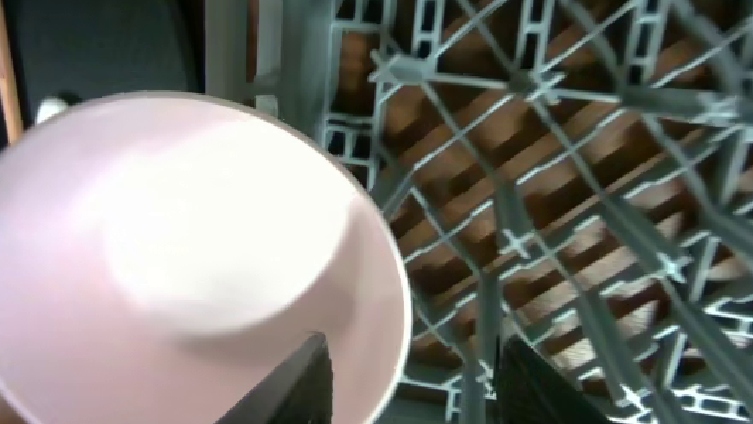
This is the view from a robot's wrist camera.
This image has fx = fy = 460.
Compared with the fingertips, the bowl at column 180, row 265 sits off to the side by 8 cm to the left.
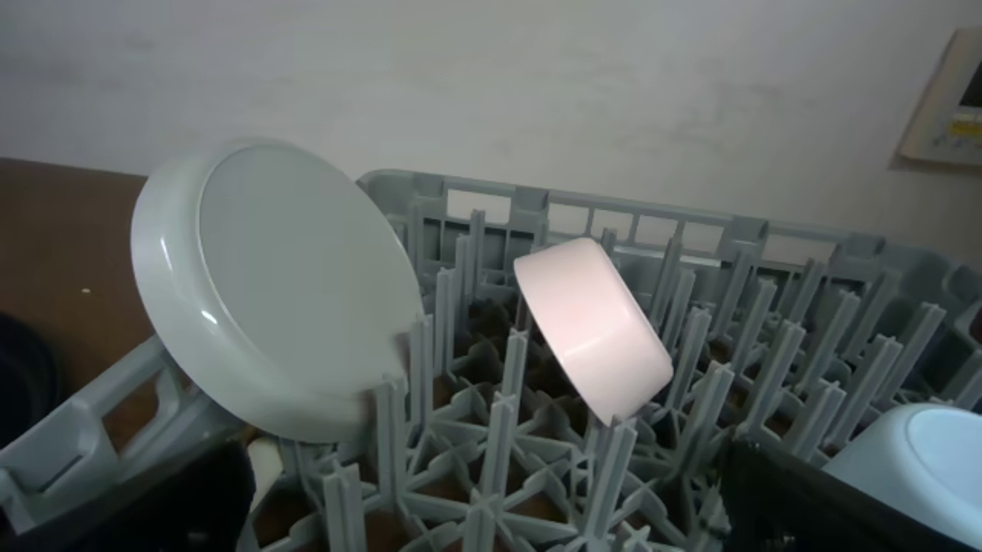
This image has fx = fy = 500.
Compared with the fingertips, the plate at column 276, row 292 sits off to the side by 10 cm to the left.
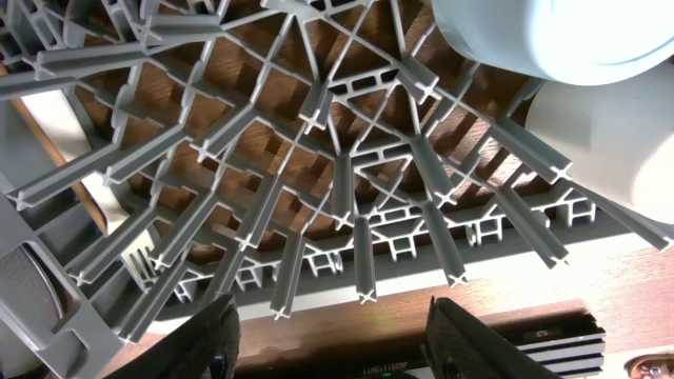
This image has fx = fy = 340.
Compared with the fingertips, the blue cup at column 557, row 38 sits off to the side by 7 cm to the right.
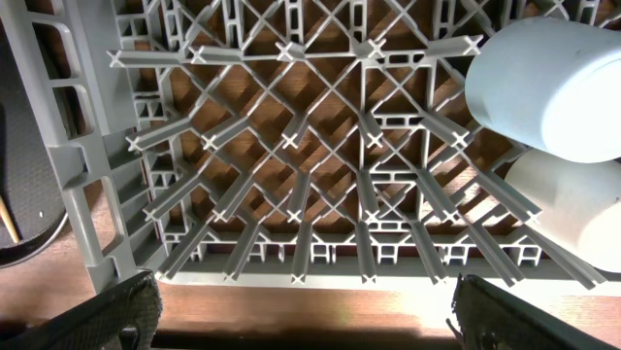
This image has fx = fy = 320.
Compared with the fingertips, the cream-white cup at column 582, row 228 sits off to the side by 17 cm to the right.
